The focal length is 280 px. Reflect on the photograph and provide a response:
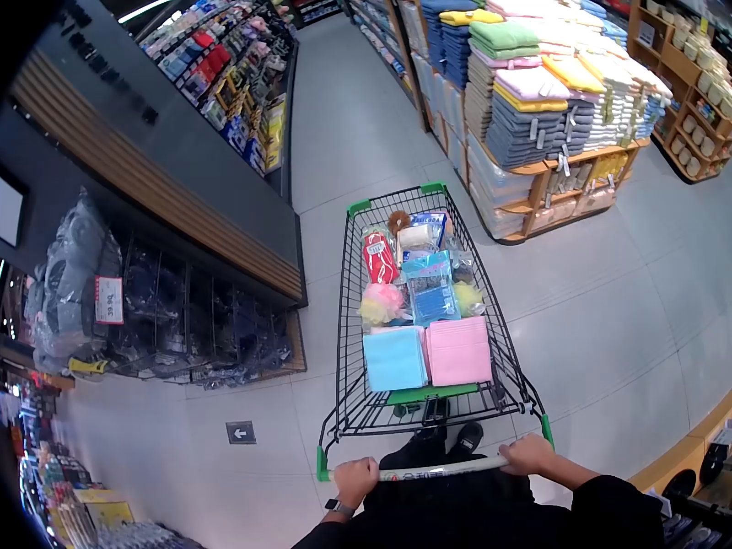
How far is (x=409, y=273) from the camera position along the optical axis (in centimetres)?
89.3

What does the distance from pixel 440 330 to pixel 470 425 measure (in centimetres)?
78.5

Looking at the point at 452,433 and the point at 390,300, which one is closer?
the point at 390,300

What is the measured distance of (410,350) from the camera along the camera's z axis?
79.9 centimetres

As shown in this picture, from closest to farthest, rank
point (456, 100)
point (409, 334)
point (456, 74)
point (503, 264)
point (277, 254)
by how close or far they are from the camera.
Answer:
1. point (409, 334)
2. point (456, 74)
3. point (456, 100)
4. point (503, 264)
5. point (277, 254)

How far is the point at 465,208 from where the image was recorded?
1657 mm

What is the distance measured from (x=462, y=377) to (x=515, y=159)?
0.811m

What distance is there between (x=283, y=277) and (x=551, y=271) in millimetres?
1549

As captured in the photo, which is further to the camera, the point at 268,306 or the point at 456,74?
the point at 268,306

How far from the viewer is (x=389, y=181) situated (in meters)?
1.980

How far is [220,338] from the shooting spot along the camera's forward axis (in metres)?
1.103

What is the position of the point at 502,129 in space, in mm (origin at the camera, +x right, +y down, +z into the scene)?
(463, -516, 805)

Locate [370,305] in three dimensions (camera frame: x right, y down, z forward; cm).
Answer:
(1.3, 9.3, 84.5)

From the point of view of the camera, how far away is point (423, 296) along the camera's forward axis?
2.766 ft

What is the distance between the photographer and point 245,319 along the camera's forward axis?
127.8 cm

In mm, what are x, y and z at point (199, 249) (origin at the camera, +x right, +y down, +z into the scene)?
(-704, -111, 1036)

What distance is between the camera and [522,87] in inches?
23.84

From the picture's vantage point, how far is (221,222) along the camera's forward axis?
1.228m

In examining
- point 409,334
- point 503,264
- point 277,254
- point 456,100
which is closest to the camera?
point 409,334

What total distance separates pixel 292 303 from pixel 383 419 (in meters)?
0.891

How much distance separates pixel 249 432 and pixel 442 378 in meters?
1.677

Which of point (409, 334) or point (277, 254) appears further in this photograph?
point (277, 254)

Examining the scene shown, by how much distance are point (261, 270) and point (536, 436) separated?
4.451 ft
